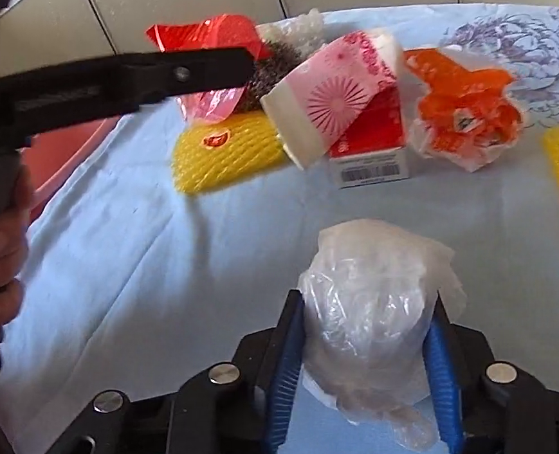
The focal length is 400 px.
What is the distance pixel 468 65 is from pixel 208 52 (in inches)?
4.63

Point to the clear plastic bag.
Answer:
(375, 307)

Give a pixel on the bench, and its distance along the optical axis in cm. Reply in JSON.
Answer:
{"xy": [154, 261], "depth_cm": 23.4}

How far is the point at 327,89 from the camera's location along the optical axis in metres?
0.20

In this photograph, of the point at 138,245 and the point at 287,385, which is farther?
the point at 138,245

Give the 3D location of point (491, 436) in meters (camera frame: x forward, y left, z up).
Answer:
(0.058, -0.037, -0.040)

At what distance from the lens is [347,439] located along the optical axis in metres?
0.13

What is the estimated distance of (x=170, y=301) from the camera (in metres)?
0.21

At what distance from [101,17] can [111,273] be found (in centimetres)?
75.9

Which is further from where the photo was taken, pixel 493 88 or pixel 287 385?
pixel 493 88

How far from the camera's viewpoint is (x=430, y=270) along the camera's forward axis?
4.03 inches

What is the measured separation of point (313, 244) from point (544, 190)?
4.74 inches

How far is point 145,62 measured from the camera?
0.12m

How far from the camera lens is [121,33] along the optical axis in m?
0.77

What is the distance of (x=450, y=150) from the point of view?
175 millimetres

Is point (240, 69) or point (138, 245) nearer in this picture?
point (240, 69)

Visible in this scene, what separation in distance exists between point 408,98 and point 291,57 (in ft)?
0.39

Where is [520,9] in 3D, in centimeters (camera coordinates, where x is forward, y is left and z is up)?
(25.6, -20.0, 18.9)

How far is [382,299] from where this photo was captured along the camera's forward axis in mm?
101
